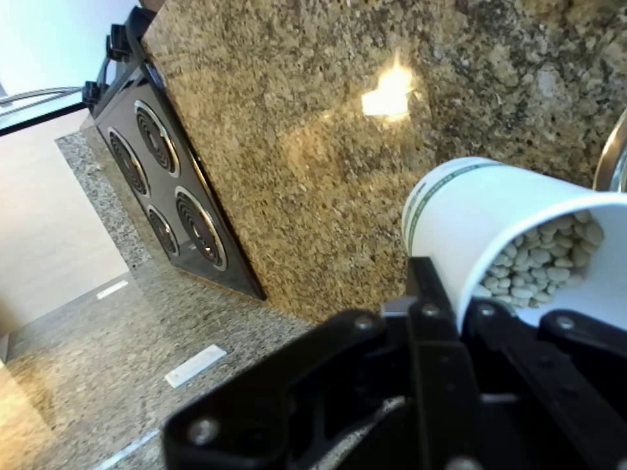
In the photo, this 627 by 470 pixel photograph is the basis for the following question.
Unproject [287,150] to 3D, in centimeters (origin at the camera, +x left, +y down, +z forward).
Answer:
(3.6, -11.7, 66.7)

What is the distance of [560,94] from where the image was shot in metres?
0.32

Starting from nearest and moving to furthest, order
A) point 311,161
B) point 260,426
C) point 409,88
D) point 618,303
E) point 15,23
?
point 260,426 < point 618,303 < point 409,88 < point 311,161 < point 15,23

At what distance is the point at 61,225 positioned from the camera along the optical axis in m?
1.74

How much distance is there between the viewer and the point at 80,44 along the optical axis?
283.4 centimetres

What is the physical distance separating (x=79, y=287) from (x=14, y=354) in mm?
373

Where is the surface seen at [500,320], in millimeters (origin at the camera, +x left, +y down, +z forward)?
(-48, 22, 120)

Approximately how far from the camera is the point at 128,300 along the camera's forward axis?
1442 mm

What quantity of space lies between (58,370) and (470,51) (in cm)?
114.8

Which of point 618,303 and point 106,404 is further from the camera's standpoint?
point 106,404

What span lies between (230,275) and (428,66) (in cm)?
79.1

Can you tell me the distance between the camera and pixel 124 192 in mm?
1676

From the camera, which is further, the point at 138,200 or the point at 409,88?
the point at 138,200

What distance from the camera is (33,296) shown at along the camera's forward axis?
1.68m

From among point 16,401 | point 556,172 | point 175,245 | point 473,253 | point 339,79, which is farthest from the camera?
point 175,245

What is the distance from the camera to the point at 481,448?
0.07 m

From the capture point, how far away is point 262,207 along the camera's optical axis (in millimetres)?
827

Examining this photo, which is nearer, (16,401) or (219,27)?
(219,27)

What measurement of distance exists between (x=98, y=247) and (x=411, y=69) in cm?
162.1

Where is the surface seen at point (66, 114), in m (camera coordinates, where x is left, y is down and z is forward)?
(0.899, -0.442, 1.815)

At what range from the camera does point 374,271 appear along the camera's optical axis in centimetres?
63.6

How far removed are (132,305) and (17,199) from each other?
0.67 m

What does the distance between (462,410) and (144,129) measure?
112.8 cm
